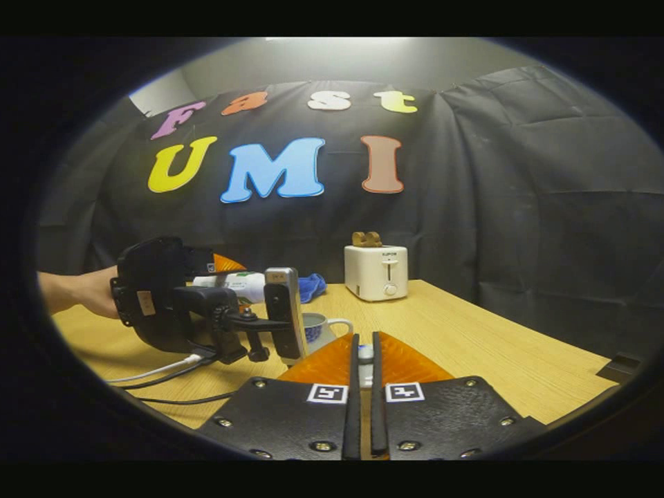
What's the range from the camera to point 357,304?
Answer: 19.7 in.
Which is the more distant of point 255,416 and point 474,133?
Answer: Point 474,133.
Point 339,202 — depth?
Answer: 28.4 in.
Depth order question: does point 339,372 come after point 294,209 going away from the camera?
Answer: No.
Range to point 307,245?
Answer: 28.8 in.
